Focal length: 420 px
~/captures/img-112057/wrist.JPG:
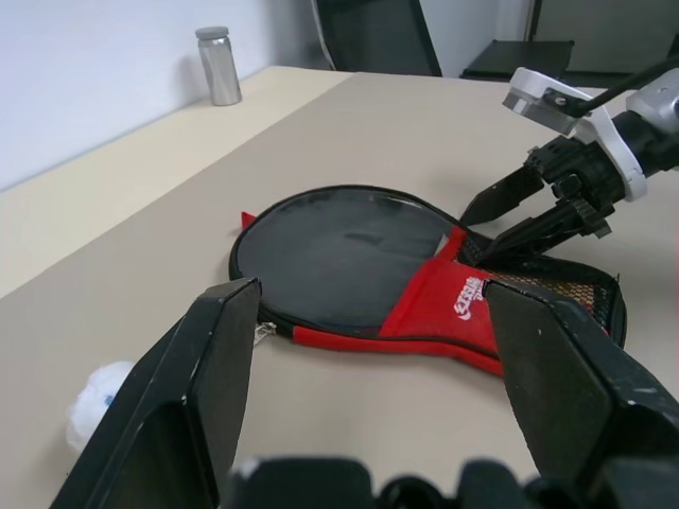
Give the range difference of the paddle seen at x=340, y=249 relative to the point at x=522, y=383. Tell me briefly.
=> Roughly 10.2 inches farther from the camera.
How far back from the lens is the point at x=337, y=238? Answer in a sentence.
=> It's 13.9 inches away.
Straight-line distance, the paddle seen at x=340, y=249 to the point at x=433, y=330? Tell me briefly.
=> Just about 4.4 inches.
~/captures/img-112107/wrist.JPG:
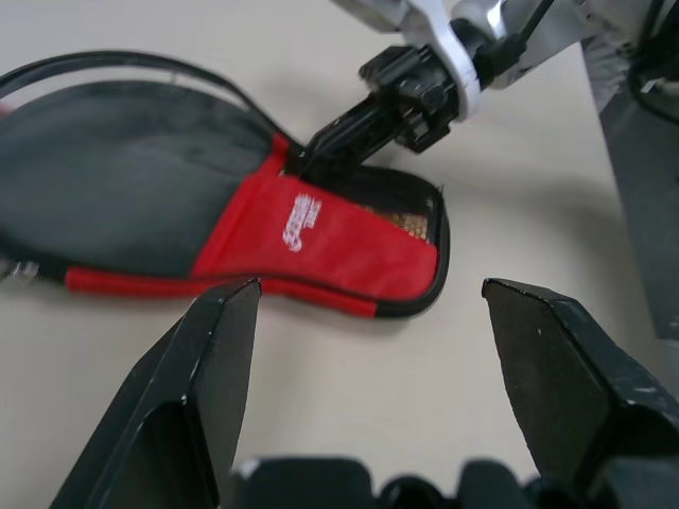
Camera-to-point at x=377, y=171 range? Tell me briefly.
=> Somewhere near 11.1 inches.
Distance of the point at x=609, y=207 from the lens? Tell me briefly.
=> Close to 12.7 inches.
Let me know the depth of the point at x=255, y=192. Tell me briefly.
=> Depth: 9.6 inches.
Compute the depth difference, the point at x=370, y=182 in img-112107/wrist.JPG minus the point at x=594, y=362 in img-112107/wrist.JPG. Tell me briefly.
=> by 8.4 inches
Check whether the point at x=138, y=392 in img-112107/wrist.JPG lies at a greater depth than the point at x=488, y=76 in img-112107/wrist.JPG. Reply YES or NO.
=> NO
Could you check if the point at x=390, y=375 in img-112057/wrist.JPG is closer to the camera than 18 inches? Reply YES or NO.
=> YES
